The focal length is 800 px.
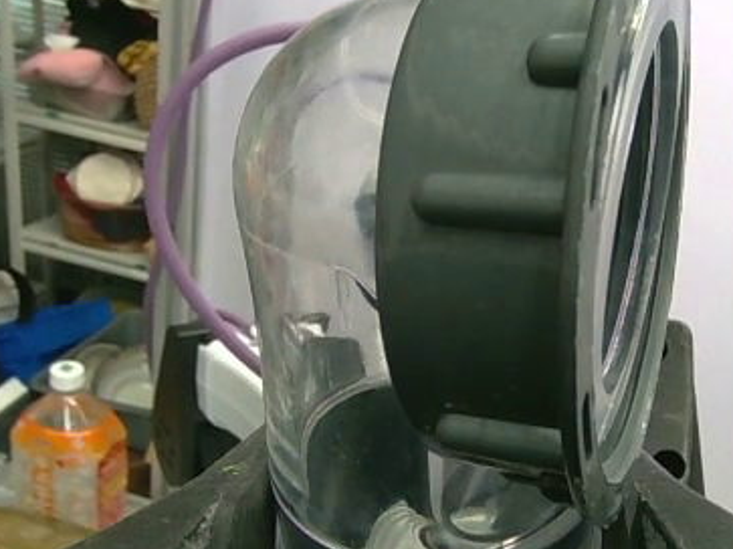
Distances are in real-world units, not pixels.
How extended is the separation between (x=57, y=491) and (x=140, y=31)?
1782 mm

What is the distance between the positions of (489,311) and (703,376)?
24.96 inches

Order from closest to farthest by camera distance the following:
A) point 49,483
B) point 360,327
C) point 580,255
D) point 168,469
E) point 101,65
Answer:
point 580,255, point 360,327, point 168,469, point 49,483, point 101,65

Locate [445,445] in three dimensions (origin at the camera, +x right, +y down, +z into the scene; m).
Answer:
(0.008, 0.017, 0.079)

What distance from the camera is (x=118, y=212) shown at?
97.00 inches

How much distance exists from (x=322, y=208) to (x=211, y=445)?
1.545ft

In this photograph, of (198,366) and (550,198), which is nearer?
(550,198)

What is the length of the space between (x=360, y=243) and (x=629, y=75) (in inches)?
1.25

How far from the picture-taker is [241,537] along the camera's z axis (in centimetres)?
10.6

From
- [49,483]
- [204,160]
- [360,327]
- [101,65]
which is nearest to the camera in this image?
[360,327]

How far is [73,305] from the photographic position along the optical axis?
251.7 cm

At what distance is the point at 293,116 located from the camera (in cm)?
9.1

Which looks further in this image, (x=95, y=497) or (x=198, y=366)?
(x=95, y=497)

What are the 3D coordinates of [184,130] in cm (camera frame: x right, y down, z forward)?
(-14.9, -11.9, 70.0)

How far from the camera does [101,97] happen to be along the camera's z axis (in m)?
2.31

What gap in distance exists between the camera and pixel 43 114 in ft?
7.91

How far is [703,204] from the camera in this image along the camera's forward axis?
1.962 ft

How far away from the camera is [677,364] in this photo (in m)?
0.19

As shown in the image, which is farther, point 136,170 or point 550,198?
point 136,170

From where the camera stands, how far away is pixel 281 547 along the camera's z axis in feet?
0.40

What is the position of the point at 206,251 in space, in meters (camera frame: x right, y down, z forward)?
(-0.141, -0.019, 0.747)

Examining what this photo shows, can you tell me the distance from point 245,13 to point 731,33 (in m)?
0.38

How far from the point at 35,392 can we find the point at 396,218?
2239mm
